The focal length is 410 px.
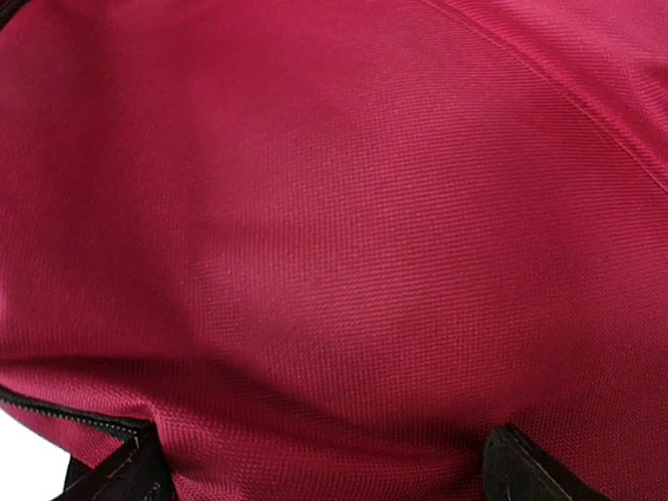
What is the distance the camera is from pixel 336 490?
0.082 meters

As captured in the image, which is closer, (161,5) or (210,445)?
(210,445)

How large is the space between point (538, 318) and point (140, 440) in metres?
0.104

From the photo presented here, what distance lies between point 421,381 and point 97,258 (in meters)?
0.090

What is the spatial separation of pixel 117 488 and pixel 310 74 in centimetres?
12.2

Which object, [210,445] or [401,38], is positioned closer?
[210,445]

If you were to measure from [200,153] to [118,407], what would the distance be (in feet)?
0.244

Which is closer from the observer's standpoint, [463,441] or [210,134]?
[463,441]

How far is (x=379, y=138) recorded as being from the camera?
109mm

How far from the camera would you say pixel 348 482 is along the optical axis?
0.272 feet

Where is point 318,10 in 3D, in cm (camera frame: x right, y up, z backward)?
(-0.5, 8.3, -12.4)

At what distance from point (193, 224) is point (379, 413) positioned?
0.229 feet

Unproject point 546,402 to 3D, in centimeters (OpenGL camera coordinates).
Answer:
(5.6, -4.0, -9.2)

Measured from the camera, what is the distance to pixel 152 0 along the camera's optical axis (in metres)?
0.132

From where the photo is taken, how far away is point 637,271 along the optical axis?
96 mm

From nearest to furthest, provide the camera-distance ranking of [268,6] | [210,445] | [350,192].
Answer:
1. [210,445]
2. [350,192]
3. [268,6]

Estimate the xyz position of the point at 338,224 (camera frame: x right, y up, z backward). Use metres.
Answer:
(0.001, 0.007, -0.104)

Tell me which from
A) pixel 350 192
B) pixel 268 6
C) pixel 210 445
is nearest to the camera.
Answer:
pixel 210 445

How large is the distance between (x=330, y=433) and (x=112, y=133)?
0.364 ft

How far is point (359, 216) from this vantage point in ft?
0.341

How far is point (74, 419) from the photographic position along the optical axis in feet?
0.273

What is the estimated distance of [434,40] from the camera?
0.382 feet

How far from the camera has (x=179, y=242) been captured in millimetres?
106
